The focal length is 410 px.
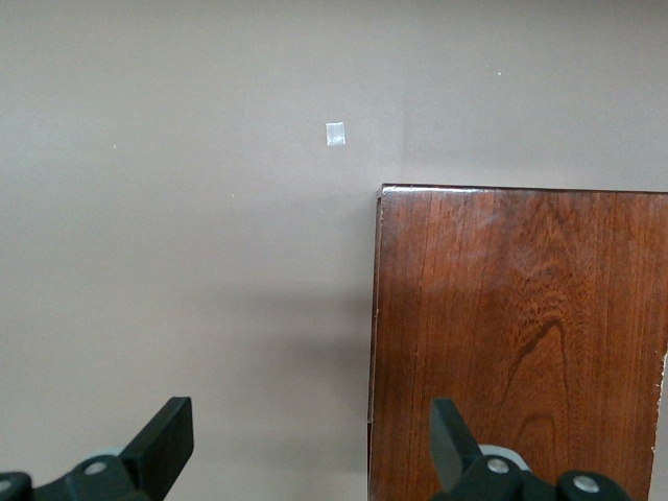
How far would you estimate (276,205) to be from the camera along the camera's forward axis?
0.57m

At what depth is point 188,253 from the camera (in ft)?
1.91

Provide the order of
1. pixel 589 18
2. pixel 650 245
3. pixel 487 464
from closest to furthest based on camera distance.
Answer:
pixel 487 464, pixel 650 245, pixel 589 18

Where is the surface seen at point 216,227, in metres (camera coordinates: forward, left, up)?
(0.575, 0.172, 0.040)

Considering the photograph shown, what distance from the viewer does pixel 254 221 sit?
571 mm

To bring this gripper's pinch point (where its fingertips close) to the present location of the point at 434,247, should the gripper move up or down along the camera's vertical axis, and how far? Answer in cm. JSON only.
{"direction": "up", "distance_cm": 6.8}

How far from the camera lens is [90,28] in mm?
552

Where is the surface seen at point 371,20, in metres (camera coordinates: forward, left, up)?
(0.528, -0.044, 0.309)

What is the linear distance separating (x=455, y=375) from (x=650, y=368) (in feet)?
0.56

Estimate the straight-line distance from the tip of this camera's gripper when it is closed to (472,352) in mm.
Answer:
239

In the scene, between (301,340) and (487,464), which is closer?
(487,464)

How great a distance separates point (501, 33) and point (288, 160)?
323mm

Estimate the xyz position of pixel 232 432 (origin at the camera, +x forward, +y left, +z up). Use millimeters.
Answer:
(615, 160, -271)

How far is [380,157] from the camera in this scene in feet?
1.80

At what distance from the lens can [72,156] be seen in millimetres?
575

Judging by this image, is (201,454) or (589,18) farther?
(201,454)

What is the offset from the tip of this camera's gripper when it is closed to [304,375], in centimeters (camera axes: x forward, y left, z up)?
(43.1, 3.8, -11.5)

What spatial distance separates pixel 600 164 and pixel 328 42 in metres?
0.40

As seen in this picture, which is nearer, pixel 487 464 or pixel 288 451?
pixel 487 464

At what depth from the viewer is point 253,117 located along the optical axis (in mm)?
553

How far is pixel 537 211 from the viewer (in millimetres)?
343

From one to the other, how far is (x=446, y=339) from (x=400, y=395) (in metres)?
0.07

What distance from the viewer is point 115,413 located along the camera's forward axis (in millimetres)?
623

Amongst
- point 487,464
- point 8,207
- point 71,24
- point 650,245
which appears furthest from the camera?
point 8,207

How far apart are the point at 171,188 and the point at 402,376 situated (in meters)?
0.41

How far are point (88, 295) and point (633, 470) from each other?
69.7 cm

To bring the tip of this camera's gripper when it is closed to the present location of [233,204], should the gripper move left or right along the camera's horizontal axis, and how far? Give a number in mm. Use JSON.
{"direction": "left", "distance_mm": 136}
